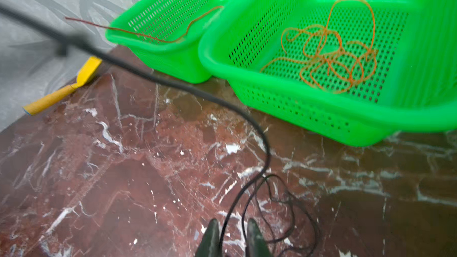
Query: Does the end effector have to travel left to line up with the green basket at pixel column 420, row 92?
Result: no
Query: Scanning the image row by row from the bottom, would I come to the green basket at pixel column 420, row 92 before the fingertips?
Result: No.
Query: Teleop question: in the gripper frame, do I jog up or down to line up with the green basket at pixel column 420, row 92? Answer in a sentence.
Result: In the gripper's own frame, the vertical direction toward the green basket at pixel column 420, row 92 is up.
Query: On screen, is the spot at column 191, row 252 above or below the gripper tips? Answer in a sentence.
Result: The spot at column 191, row 252 appears below the gripper tips in the 2D image.
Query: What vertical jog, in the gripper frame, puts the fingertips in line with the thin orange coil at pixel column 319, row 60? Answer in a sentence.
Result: The up/down offset of the thin orange coil at pixel column 319, row 60 from the tool axis, in the end effector's frame, is 5.5 centimetres up.
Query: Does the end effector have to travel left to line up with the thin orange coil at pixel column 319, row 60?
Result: no
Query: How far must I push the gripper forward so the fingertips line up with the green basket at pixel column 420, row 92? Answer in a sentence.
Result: The remaining forward travel before the fingers are even with the green basket at pixel column 420, row 92 is 10.5 centimetres.
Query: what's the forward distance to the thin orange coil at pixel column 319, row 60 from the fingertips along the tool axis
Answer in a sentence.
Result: The fingertips would draw even with the thin orange coil at pixel column 319, row 60 after a forward move of 23.2 centimetres.
